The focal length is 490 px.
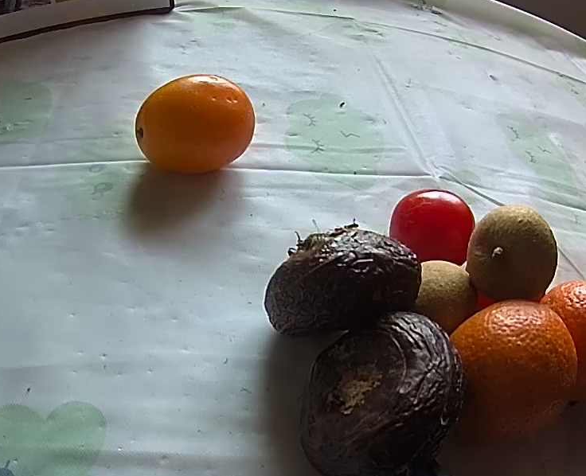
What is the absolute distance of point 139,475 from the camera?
3.98 inches

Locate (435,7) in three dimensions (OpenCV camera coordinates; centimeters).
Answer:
(14.0, -21.5, 40.9)

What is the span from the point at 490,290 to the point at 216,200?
0.098 meters

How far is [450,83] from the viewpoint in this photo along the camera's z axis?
0.288 metres

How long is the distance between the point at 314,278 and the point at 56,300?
0.077 m

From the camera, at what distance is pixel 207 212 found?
0.170 metres

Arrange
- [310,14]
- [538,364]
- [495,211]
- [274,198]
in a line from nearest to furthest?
[538,364] → [495,211] → [274,198] → [310,14]

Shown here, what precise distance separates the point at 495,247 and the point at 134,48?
227 mm

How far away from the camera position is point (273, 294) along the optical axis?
0.407 ft

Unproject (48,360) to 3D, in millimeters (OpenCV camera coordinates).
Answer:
(-66, 32, 118)

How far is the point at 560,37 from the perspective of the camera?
0.445m

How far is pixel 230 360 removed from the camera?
0.424ft

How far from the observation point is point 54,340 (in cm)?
12.3

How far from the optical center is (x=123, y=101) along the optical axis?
0.713ft

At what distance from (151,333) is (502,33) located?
16.90 inches

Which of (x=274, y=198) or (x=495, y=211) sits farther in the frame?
(x=274, y=198)

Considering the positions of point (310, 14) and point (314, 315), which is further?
point (310, 14)

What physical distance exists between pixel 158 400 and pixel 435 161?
16.1 cm

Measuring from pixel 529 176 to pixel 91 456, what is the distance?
9.01 inches

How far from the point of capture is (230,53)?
10.64 inches

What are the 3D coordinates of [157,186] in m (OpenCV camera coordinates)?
(-0.049, -0.020, 0.175)

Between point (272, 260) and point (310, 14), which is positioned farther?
point (310, 14)

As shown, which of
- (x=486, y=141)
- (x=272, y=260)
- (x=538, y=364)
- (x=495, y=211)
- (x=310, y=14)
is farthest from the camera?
(x=310, y=14)
